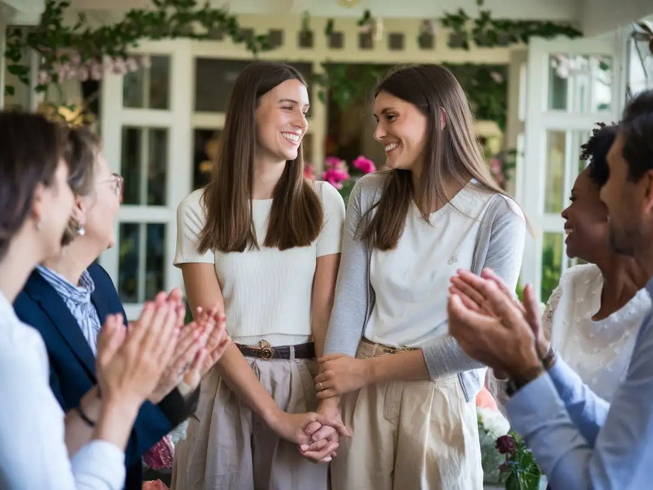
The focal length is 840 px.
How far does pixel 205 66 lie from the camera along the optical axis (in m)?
8.26

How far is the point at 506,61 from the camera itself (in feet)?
23.5

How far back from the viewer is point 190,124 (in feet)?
19.4

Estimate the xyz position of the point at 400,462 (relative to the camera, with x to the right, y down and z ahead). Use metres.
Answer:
(0.18, 0.53, 2.04)

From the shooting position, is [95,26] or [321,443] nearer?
[321,443]

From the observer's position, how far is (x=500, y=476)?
2.76m

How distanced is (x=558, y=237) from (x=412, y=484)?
4.07 meters

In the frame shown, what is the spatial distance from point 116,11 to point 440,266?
4215 millimetres

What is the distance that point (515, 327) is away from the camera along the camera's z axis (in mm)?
1314

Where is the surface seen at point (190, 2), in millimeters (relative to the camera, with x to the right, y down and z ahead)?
(-887, -1581, 5463)

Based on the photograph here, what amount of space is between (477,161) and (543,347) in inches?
35.3

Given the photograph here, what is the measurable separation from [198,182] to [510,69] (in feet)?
11.1

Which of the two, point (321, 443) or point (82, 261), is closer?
point (82, 261)

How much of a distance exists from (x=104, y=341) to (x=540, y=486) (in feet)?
6.21

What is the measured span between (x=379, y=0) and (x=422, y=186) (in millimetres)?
3646

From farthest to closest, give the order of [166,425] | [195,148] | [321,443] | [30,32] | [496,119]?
[195,148] > [496,119] > [30,32] > [321,443] > [166,425]

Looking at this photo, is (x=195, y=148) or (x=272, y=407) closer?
(x=272, y=407)

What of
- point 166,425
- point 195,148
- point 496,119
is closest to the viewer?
point 166,425

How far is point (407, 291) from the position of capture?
2067 millimetres

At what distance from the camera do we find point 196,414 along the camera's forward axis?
2.21m

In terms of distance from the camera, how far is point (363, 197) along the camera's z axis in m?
2.25

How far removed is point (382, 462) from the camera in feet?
6.76

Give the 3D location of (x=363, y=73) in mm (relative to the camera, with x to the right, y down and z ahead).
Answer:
(295, -1374, 6709)
